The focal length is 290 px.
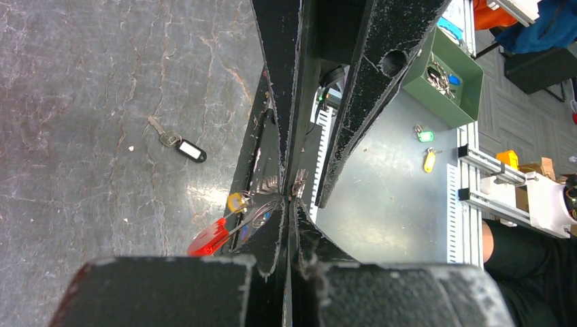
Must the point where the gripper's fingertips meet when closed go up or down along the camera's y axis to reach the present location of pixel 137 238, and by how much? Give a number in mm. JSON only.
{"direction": "down", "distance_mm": 80}

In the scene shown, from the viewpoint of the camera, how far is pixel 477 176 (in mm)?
754

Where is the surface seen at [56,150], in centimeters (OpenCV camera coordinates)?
(-30.0, -1.8, 36.9)

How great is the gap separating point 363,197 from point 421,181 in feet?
0.571

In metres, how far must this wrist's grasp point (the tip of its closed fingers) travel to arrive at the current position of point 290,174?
0.017

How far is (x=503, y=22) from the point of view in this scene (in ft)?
4.069

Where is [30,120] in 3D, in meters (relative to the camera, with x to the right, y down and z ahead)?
(-0.328, -0.054, 0.364)

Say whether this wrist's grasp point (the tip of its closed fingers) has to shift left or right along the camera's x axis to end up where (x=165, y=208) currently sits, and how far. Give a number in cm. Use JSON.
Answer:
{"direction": "left", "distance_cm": 17.7}

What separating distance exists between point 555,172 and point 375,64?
3.494m

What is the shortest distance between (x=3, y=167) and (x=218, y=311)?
457mm

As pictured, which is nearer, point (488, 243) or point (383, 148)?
point (383, 148)

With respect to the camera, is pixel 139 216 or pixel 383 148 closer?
pixel 139 216

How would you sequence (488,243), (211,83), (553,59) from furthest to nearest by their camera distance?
(553,59)
(488,243)
(211,83)

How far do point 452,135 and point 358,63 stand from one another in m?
0.748

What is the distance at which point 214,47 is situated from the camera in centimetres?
50.6

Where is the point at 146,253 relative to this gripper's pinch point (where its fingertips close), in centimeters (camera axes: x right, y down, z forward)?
(-19.3, 10.0, 23.8)

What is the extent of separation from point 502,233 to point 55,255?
95.3 centimetres

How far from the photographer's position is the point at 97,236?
1.204 ft

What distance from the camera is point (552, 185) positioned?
77.6 centimetres

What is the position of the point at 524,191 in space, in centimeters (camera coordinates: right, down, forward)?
(64.5, 7.5, 80.9)

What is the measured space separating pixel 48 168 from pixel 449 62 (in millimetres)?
889

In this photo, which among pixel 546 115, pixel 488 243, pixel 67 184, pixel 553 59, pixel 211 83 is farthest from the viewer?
pixel 546 115

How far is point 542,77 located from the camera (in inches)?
103.28

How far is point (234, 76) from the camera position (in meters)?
0.510

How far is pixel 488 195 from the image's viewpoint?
0.745 metres

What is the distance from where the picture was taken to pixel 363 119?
11.4cm

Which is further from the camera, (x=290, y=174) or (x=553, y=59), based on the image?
(x=553, y=59)
